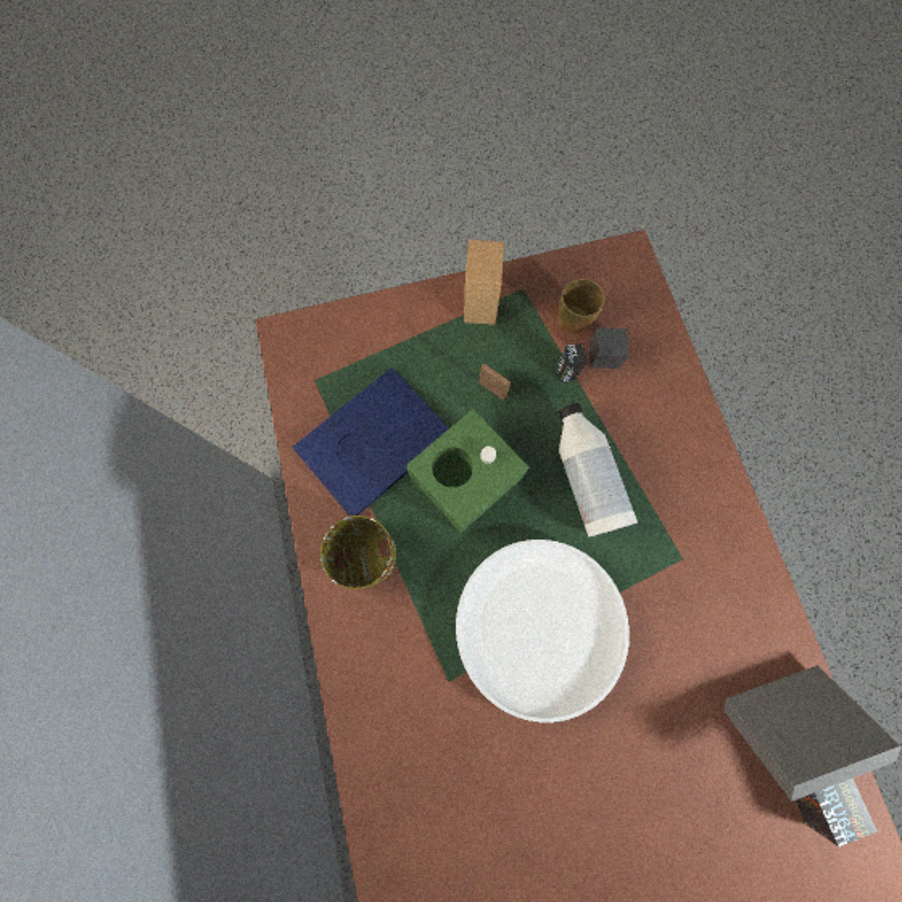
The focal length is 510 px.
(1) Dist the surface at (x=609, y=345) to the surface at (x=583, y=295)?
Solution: 87 mm.
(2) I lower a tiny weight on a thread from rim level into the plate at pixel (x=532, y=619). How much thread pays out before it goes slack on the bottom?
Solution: 19 mm.
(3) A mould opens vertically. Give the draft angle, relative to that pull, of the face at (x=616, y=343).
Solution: 90°.
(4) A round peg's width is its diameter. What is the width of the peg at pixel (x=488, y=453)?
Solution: 18 mm.
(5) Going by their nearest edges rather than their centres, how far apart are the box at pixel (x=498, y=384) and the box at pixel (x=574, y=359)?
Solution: 79 mm.
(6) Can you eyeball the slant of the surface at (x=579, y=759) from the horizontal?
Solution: 0°.
